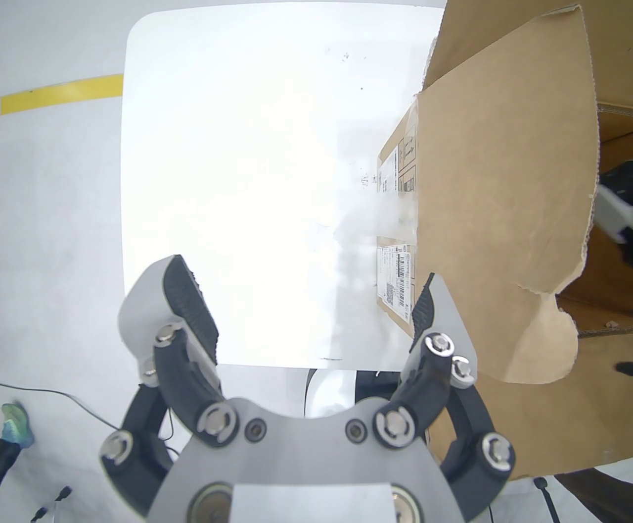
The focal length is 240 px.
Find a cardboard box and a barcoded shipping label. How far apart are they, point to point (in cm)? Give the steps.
Cardboard box: pixel (506, 113), depth ≈ 13.9 cm
Barcoded shipping label: pixel (394, 260), depth ≈ 29.2 cm
Offset across the image ≈ 9.3 cm
Depth offset = 29.2 - 13.9 = 15.3 cm
Total distance = √(offset across the image² + depth offset²) = √(9.3² + 15.3²) = 17.9 cm
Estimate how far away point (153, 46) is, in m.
0.365
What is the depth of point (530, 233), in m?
0.130
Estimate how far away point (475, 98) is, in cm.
15.9
